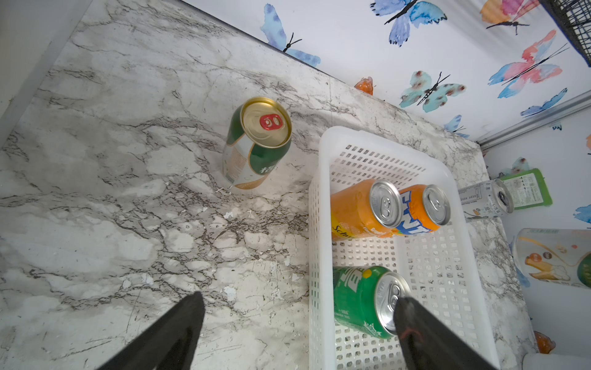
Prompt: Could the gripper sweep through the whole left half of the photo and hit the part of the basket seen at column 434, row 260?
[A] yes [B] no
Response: B

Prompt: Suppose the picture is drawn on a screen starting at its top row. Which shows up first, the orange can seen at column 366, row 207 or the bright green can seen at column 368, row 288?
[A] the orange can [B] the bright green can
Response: A

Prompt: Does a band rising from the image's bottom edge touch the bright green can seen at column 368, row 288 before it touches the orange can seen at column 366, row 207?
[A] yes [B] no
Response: A

